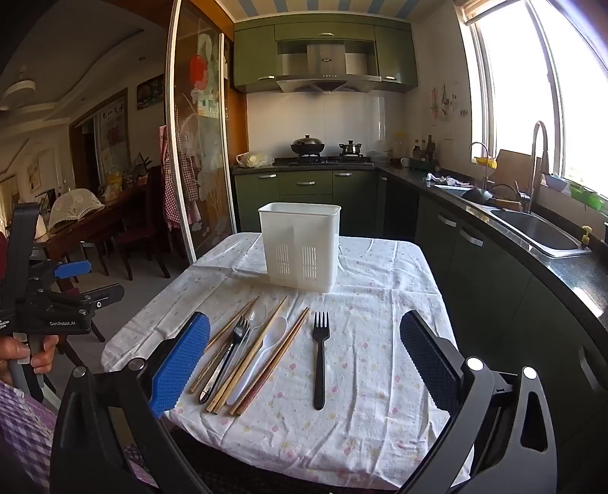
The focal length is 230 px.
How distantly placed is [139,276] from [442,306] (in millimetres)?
2393

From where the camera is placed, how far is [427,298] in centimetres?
39.9

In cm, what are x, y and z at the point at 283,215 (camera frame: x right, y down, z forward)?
(-3.2, -6.1, 39.8)

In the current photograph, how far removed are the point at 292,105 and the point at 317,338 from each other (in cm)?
246.7

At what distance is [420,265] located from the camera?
0.52 m

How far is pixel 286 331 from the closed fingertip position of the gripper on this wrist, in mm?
245

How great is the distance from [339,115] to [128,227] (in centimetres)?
272.2

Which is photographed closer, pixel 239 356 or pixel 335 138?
pixel 239 356

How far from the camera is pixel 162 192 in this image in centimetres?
144.9

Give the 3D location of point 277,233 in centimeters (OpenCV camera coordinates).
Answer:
(-4.5, -3.1, 42.2)

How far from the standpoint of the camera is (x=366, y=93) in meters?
2.03

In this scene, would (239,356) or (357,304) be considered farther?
(357,304)

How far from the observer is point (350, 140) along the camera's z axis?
2057 millimetres

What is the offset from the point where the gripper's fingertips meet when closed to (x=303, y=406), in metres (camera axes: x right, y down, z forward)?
(0.000, 0.150, 0.109)

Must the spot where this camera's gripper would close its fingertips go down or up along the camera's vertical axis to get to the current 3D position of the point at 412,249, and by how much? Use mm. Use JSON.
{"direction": "up", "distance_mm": 42}

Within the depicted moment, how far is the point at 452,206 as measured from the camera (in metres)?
0.76

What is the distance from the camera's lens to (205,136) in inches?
57.27

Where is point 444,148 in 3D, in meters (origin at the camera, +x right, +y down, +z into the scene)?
(1.186, -0.859, 1.554)

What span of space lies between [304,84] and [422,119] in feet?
3.83

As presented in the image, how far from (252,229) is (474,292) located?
194.1 cm

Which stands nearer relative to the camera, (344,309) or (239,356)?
(239,356)

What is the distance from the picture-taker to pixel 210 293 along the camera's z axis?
1.504 feet

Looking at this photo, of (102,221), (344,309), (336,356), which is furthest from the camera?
(102,221)

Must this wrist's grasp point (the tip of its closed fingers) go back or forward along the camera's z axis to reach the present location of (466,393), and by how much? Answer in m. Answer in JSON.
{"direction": "back", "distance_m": 0.077}

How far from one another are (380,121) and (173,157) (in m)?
2.09

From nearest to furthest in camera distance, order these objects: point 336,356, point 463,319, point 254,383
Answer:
1. point 254,383
2. point 336,356
3. point 463,319
